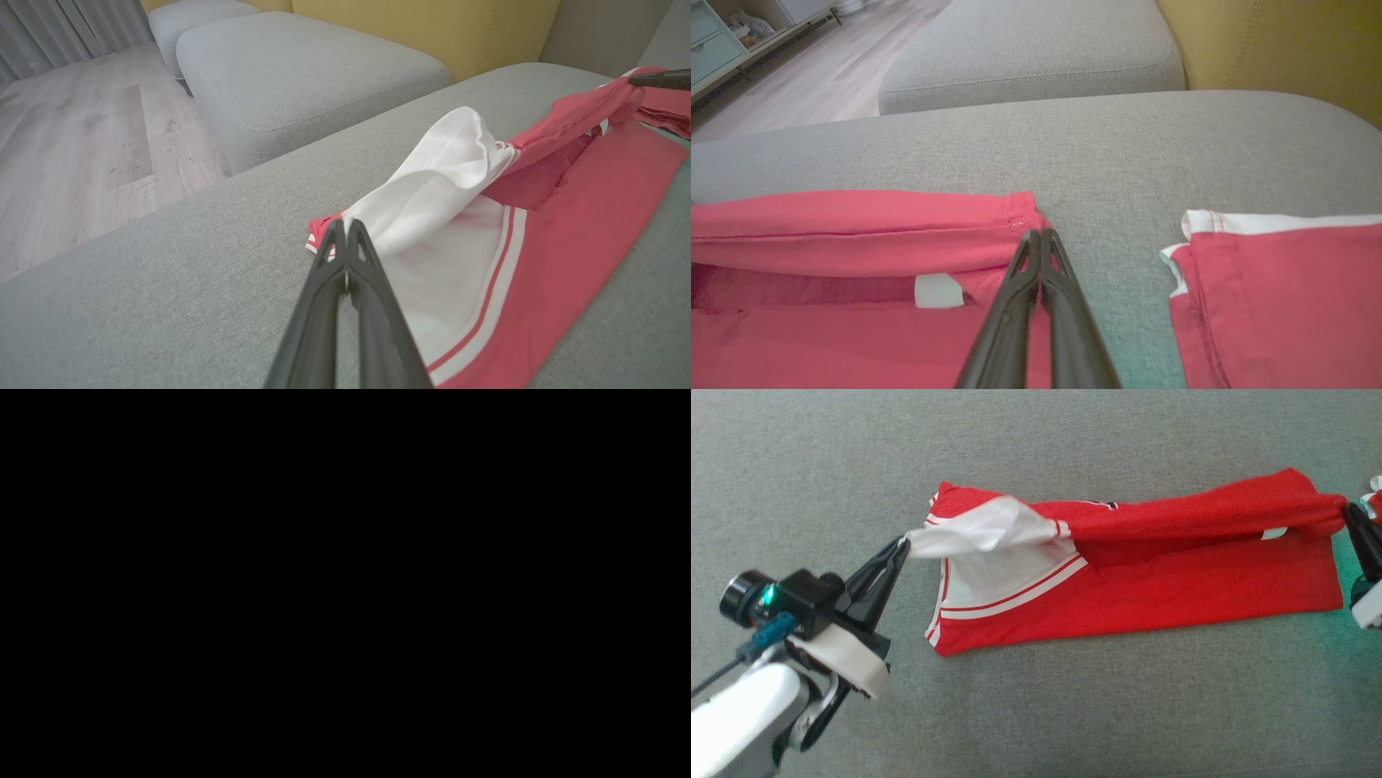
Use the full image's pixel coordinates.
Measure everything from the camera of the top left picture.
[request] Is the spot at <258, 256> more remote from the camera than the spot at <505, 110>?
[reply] Nope
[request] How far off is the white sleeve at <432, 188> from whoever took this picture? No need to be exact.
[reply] 12 centimeters
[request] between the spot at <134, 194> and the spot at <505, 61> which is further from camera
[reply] The spot at <134, 194>
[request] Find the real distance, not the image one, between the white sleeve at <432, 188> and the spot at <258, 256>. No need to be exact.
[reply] 17 centimeters
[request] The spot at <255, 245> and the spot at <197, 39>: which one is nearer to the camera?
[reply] The spot at <255, 245>
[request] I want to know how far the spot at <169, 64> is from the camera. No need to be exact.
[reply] 136 centimeters
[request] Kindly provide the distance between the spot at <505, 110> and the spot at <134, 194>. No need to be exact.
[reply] 110 centimeters
